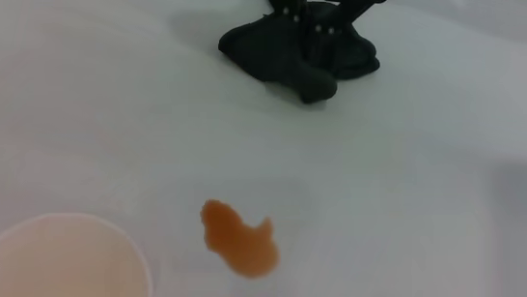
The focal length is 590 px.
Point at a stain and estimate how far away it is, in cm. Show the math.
Position in the image: (247, 249)
Edge pixels: (205, 229), (278, 255)
Apparent size = sqrt((278 - 205)^2 + (255 - 229)^2) = 77 px
Real size ≈ 4.5 cm
Depth = focal length * real size / apparent size = 590 * 4.5 / 77 = 34.5 cm
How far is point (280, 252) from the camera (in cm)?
34.3
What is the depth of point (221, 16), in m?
0.509
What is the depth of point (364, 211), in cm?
37.4
